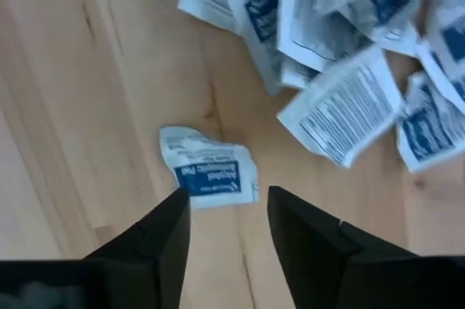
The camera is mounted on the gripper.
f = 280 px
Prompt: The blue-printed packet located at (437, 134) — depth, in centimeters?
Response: 14.3 centimeters from the camera.

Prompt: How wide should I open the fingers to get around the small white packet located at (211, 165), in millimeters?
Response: Best guess: 45 millimeters.

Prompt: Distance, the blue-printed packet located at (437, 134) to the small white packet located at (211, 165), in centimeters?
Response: Estimated: 11.8 centimeters.

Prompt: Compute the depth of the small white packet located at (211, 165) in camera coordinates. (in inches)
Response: 6.1 inches, roughly.

